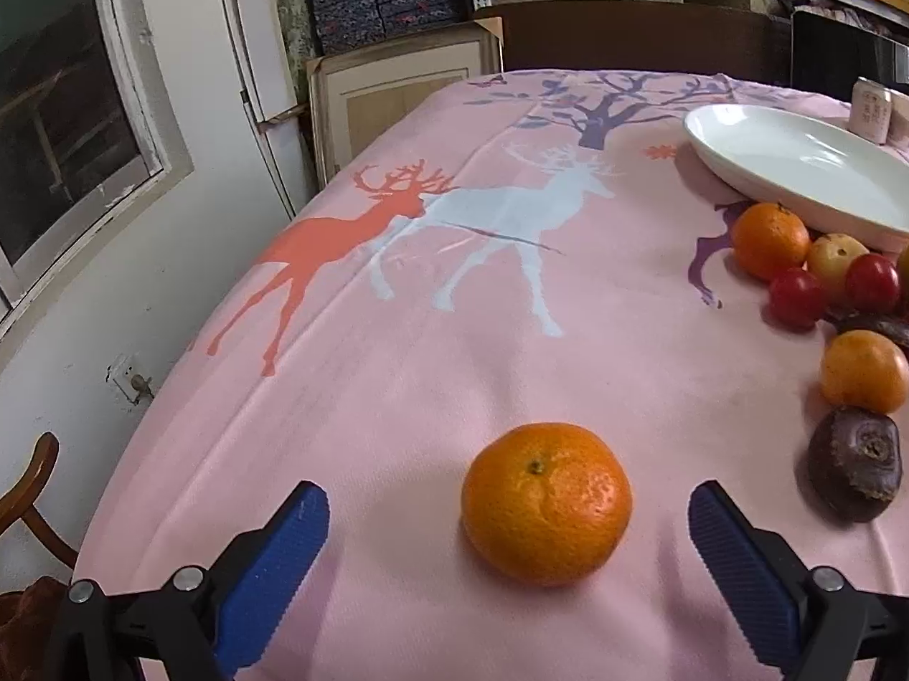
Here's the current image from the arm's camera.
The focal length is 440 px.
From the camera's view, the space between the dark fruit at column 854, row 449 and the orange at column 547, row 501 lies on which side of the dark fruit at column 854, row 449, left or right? left
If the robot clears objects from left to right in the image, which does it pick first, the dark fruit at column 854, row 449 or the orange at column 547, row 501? the orange
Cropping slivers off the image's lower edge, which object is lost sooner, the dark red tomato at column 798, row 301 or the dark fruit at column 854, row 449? the dark fruit
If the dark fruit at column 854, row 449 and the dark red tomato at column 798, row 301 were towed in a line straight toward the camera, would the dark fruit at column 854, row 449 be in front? yes
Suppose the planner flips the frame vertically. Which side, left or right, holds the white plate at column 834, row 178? right
